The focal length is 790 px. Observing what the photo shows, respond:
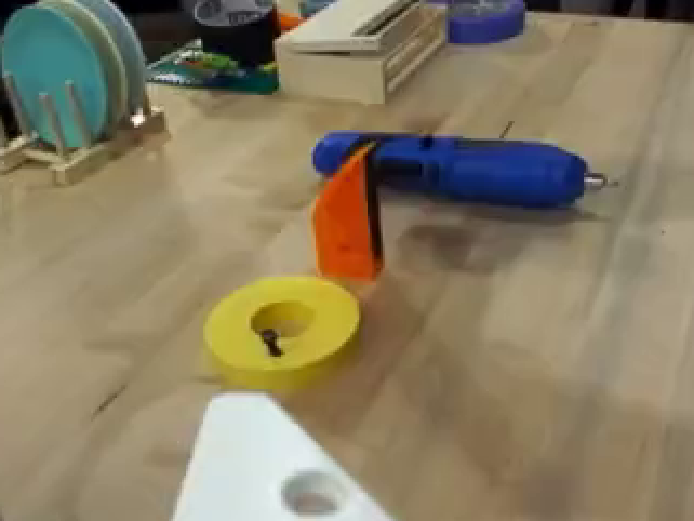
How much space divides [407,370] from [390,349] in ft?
0.072

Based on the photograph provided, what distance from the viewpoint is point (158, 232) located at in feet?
1.925

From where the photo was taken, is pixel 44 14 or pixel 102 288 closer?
pixel 102 288

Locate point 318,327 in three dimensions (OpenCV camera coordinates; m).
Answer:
(-0.015, 0.038, 0.445)

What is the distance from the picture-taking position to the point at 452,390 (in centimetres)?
41.1

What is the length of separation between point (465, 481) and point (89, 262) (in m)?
0.321

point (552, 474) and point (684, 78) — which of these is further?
point (684, 78)

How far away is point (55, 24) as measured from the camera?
0.657 metres

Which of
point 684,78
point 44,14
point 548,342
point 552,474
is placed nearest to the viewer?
point 552,474

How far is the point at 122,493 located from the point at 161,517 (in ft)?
0.090

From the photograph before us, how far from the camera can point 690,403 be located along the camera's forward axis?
383 mm

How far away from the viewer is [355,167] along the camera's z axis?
0.466 m

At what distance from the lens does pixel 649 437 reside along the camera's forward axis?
1.204 ft

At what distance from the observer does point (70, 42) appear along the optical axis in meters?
0.657

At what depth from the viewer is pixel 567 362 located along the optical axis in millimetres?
418

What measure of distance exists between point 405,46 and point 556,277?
380 millimetres

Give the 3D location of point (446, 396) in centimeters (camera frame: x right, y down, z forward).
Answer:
(5.3, 7.2, 40.8)

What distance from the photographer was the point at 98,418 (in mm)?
424

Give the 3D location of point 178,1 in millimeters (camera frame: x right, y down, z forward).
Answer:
(-519, -805, 2557)

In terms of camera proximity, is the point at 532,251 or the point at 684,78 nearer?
the point at 532,251

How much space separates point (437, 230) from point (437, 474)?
0.222 metres

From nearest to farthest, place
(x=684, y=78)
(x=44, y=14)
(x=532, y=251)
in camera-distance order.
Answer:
(x=532, y=251) → (x=44, y=14) → (x=684, y=78)

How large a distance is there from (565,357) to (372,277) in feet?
0.455
